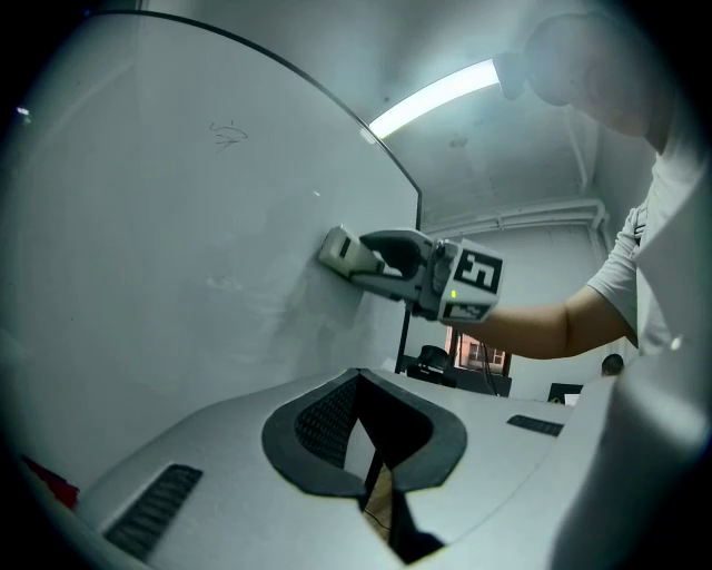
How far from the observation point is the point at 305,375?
0.220 meters

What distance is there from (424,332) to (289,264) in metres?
2.516

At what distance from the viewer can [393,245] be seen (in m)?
0.259

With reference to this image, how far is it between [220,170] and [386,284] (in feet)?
0.846

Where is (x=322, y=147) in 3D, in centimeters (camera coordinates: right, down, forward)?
(-6.3, -25.4, 25.2)

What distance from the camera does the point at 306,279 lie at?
230mm

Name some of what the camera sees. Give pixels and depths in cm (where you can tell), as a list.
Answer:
- scribble (229, 136)
- eraser (348, 253): 22.5 cm

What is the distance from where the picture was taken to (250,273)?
180 millimetres

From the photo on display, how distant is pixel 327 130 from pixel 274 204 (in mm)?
213

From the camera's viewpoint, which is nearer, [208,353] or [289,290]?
[208,353]

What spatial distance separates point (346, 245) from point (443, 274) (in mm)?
134

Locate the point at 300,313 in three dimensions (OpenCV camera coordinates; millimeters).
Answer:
(-77, 37, 223)

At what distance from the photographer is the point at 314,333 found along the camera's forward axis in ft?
0.769

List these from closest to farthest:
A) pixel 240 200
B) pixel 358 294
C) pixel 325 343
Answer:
pixel 240 200, pixel 325 343, pixel 358 294

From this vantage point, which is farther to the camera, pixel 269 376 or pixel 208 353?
pixel 269 376

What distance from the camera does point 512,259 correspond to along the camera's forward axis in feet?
5.562

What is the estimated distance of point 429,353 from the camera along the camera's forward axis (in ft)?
4.262

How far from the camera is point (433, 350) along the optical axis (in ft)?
4.287
